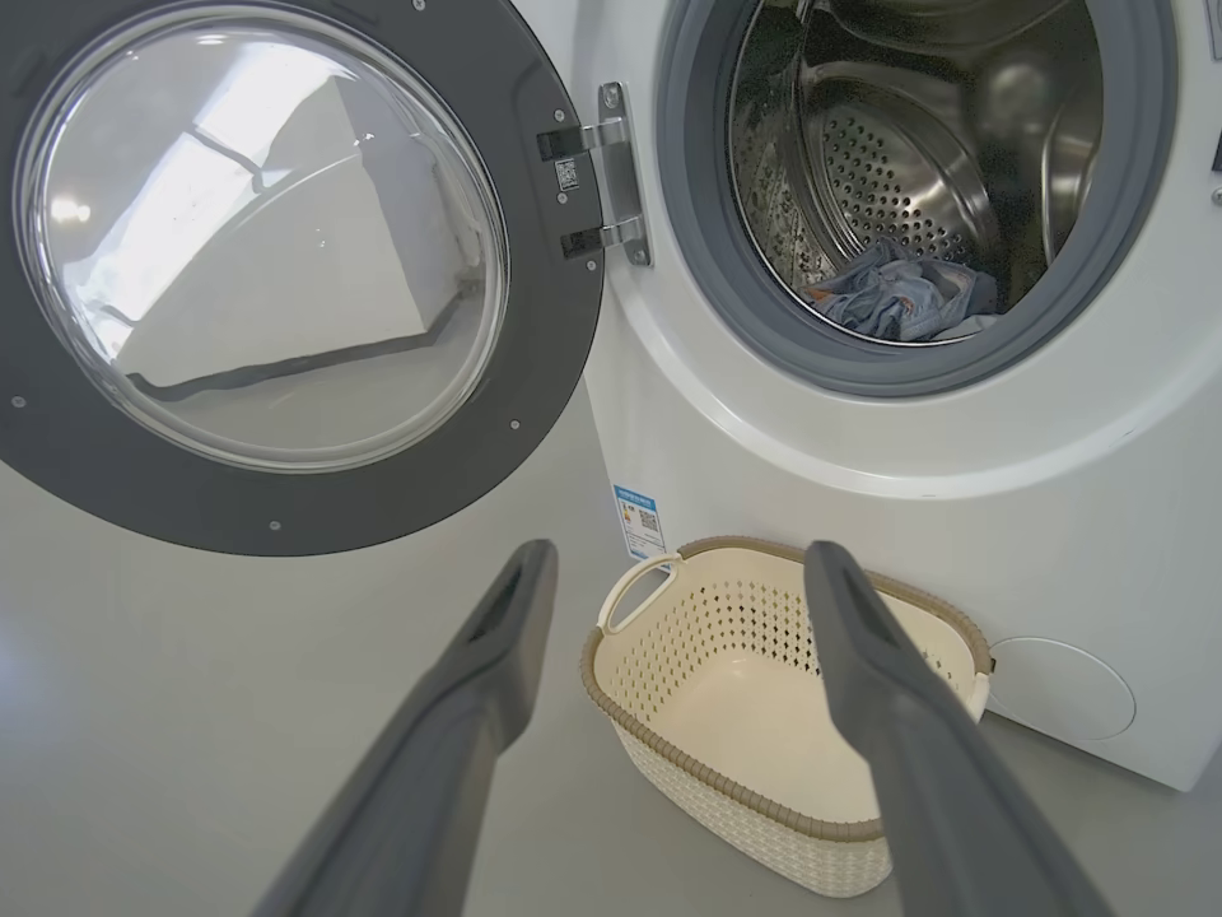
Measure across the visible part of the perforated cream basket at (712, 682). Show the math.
Physical size ≈ 24.6 cm
Endpoints: (672, 554), (770, 868)
Apparent size = sqrt((770 - 672)^2 + (868 - 554)^2) = 329 px
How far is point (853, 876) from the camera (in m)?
0.381
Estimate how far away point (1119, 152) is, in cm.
29.9
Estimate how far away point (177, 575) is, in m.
0.932
